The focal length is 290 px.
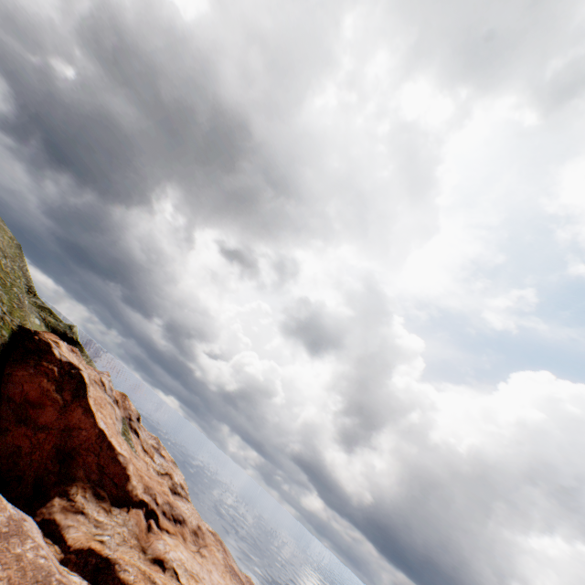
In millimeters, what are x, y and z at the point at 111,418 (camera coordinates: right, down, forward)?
(-25646, 17765, 41344)

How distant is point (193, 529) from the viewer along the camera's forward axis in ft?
132

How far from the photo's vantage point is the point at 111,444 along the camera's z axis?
33.9 meters

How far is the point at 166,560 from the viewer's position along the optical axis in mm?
31875

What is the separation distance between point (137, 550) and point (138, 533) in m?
1.73

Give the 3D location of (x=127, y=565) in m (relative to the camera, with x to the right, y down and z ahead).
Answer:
(-14.89, 24.63, 26.41)

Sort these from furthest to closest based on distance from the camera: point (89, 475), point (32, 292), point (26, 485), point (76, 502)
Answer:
point (32, 292) > point (89, 475) > point (76, 502) > point (26, 485)

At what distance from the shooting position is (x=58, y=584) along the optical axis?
17141mm

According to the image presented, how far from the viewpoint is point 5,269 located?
3862 centimetres

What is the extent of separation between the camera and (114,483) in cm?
3322

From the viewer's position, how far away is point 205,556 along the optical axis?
38.5m

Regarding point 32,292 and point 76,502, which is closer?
point 76,502

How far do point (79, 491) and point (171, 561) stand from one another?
1279 centimetres

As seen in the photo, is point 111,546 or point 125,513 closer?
point 111,546

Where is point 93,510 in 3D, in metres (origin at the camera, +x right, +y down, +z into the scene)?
(-20.24, 22.20, 29.78)

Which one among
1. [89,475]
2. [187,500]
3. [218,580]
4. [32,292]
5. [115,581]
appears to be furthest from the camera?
[32,292]

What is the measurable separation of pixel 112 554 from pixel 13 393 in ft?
63.5

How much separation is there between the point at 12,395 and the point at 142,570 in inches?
873

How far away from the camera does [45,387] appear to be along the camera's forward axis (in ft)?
108

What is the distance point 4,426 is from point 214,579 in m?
29.6

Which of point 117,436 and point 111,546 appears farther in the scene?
point 117,436

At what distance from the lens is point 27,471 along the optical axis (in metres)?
27.6

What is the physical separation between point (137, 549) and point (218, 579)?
1239 cm
